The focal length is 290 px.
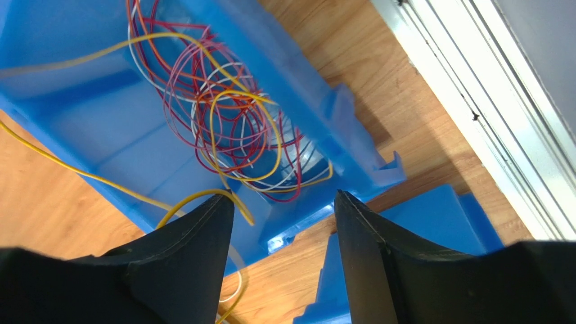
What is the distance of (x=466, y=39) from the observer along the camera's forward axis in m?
0.227

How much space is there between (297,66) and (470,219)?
0.179 m

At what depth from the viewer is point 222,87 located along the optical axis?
9.97 inches

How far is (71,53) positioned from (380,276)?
25.0 centimetres

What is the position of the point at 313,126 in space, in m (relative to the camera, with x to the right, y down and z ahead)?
(0.014, -0.016, 0.138)

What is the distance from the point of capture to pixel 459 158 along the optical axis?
0.792 ft

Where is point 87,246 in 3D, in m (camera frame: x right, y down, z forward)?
(-0.293, 0.128, 0.429)

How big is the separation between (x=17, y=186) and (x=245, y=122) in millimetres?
368

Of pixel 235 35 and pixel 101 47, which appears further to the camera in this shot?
pixel 101 47

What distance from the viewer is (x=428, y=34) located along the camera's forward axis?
9.00 inches

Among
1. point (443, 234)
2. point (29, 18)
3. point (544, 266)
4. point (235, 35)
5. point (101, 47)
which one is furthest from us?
point (101, 47)

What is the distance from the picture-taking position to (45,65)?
0.197 m

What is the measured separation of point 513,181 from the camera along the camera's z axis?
0.836ft

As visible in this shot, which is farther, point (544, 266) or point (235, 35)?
point (235, 35)

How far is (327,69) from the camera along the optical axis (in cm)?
23.2

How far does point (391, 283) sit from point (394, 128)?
0.639 ft

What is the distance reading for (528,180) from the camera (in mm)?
255

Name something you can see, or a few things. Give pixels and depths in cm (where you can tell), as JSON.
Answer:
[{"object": "cables", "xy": [242, 138]}, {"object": "blue bin", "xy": [81, 114], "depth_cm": 20.6}]
